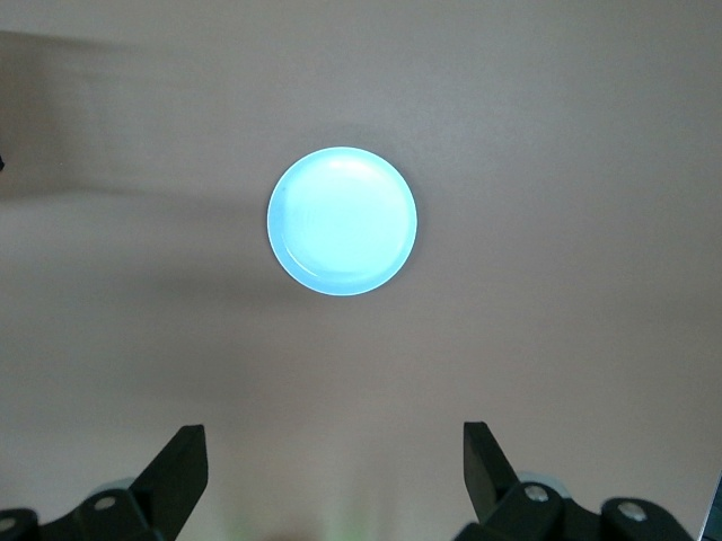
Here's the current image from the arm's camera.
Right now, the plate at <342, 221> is 41.0 cm from the gripper tips.
